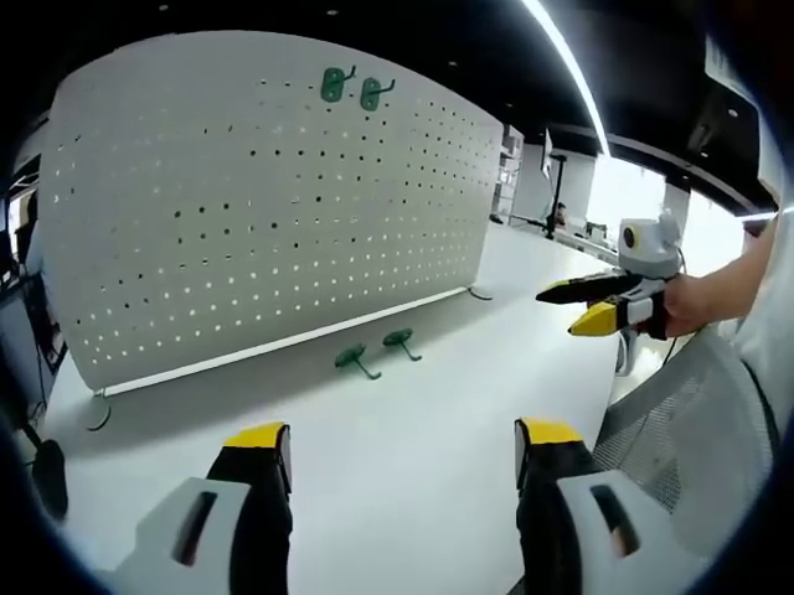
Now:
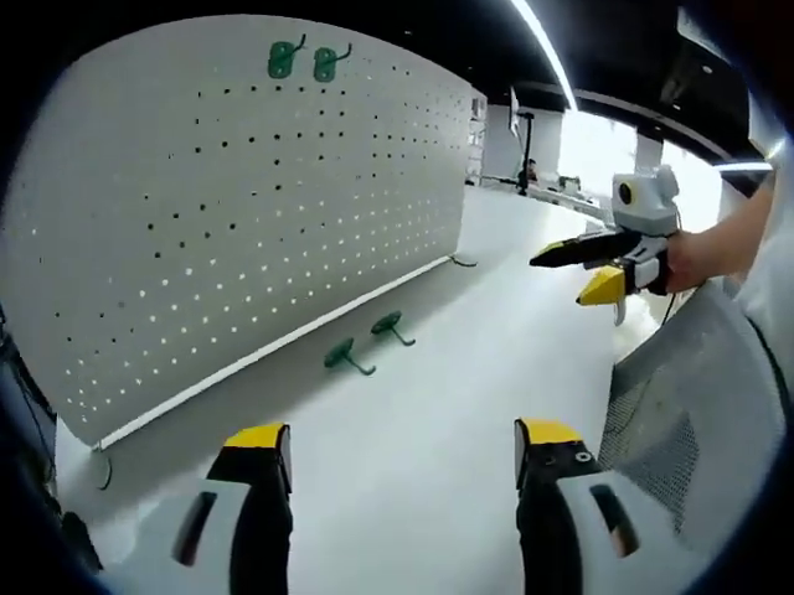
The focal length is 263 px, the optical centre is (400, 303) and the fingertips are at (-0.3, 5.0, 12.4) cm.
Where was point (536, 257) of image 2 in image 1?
[543, 292]
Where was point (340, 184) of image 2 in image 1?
[373, 205]
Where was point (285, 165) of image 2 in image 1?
[327, 181]
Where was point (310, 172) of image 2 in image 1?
[348, 191]
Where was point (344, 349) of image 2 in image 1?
[355, 354]
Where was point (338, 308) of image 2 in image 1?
[356, 317]
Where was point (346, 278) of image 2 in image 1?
[368, 291]
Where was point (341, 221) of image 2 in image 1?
[371, 239]
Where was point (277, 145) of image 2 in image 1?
[322, 162]
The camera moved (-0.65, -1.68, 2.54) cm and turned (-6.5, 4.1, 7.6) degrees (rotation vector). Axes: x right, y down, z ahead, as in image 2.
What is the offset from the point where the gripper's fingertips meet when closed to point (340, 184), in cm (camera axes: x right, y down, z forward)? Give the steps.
In image 1: (373, 205)
Lens distortion: too large to triangulate
Depth by eye ~ 27.0 cm
Right of the camera ~ -6.7 cm
Down from the camera ~ -13.5 cm
Offset = (right, down, depth) - fingertips = (-6.7, -13.5, 27.0) - (-0.3, 5.0, 12.4) = (-6.4, -18.5, 14.6) cm
Between the fingers? no
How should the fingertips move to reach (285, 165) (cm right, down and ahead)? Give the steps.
In image 1: (327, 181)
Lens distortion: too large to triangulate
Depth by eye ~ 21.2 cm
Right of the camera ~ -11.1 cm
Down from the camera ~ -13.3 cm
Offset = (right, down, depth) - fingertips = (-11.1, -13.3, 21.2) - (-0.3, 5.0, 12.4) = (-10.8, -18.3, 8.8) cm
Between the fingers? no
